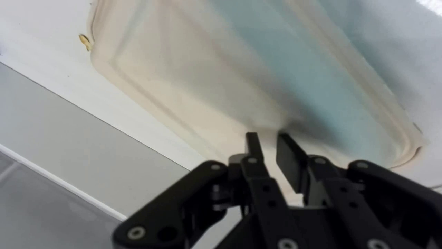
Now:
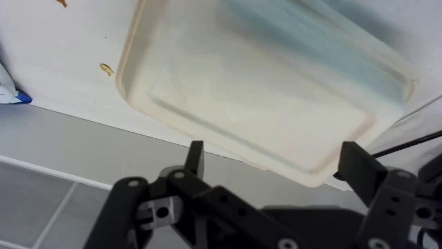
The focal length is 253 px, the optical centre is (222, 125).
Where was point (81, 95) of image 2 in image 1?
[53, 64]
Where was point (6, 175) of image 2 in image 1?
out of view
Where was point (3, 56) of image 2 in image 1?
out of view
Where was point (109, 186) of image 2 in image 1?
[55, 177]
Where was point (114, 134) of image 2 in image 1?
[82, 118]
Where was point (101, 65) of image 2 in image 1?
[80, 35]
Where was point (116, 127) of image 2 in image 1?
[87, 111]
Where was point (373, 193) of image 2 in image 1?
on the gripper
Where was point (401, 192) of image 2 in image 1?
on the gripper
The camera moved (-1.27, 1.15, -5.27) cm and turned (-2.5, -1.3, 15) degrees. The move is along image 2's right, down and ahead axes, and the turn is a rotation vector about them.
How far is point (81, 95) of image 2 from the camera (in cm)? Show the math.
In image 1: (53, 64)
Lens distortion: small
Without the rotation = (53, 64) rotated by (2.5, 1.3, -15) degrees = (49, 98)
Shift in x = 49 − 81 = -32 px
Pixels from centre = 49 − 222 = -173 px
Depth = (focal length × move right − pixels from centre × move ahead) ÷ shift = (253 × (-1.27) − (-173) × (-5.27)) ÷ (-32) = (-321.31 − 911.71) ÷ (-32) = -1233.02 ÷ (-32) = 38.5 cm
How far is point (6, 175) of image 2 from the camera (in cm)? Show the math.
In image 1: out of view, so can't triangulate
Depth ≈ 37.8 cm
